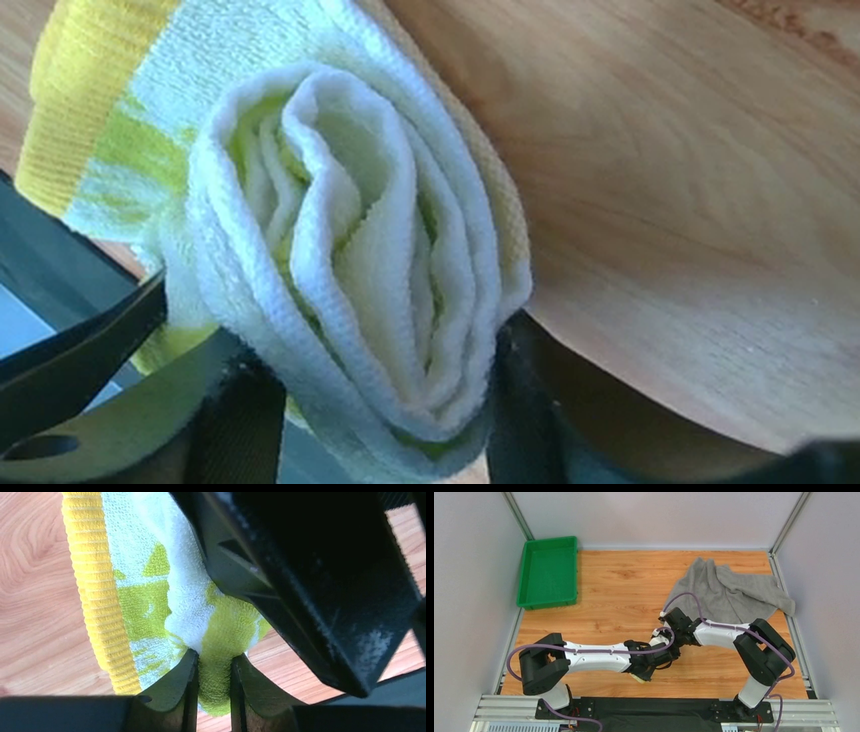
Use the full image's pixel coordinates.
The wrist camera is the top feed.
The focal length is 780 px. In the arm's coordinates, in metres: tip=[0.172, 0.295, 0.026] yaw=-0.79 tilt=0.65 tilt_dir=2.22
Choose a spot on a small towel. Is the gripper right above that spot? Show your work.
Small towel: at (337, 255)
Spot straight below the gripper: (421, 257)
Offset right in the image ≈ 0.008 m (as if seen from straight overhead; perspective puts the point's pixel left of the landing spot)
Offset up in the image ≈ 0.038 m
Image right, in the arm's axes = (cos(yaw), sin(yaw)) = (cos(-0.79), sin(-0.79)) = (0.704, -0.710)
Image up, in the arm's axes = (-sin(yaw), cos(yaw)) = (0.710, 0.704)
Move = offset right * image right + offset up * image up = 0.008 * (0.704, -0.710) + 0.038 * (0.710, 0.704) = (0.033, 0.021) m
Target = tip + move = (0.172, 0.295) + (0.033, 0.021) = (0.205, 0.316) m
Distance to move = sqrt(0.033^2 + 0.021^2) = 0.039 m
Lined up (within 0.02 m)? 0.039 >= 0.02, so no
